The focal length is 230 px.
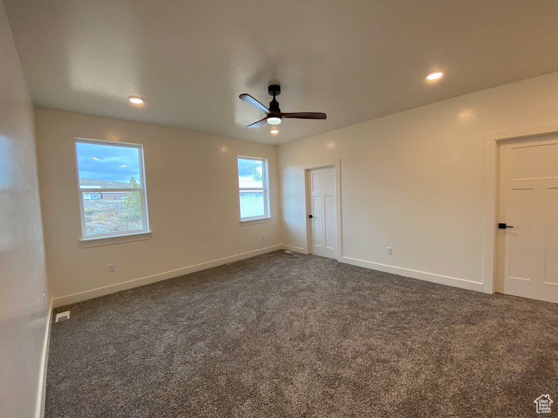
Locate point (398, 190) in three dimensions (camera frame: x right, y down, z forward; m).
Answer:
(1.88, -0.29, 3.61)

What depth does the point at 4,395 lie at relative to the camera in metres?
0.90

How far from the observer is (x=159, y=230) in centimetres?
382

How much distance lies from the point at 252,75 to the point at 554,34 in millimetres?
2516

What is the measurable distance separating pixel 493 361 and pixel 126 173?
474 cm

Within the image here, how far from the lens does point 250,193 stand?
16.9 feet

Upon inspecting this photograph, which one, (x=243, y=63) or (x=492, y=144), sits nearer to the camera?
(x=243, y=63)

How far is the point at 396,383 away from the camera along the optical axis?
1.62 meters

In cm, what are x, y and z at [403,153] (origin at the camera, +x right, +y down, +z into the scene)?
(191, -85, 352)

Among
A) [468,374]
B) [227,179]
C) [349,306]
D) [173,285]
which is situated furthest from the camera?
[227,179]

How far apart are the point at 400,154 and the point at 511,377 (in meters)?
2.81

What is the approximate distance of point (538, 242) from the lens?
267cm

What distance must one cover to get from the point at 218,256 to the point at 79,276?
209 centimetres

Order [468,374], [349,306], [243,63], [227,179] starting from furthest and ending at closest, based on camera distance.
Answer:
[227,179] → [349,306] → [243,63] → [468,374]

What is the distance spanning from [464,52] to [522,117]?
1321mm

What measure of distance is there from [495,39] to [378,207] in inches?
94.3

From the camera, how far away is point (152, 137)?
3.73m

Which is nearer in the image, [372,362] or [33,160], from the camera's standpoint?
[372,362]

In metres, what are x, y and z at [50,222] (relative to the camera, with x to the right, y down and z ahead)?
(-2.92, 0.18, 2.95)

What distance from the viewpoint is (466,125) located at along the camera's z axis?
2973mm

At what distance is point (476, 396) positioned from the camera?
1502 millimetres

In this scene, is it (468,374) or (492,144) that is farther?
(492,144)

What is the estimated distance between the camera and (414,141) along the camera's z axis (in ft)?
11.2
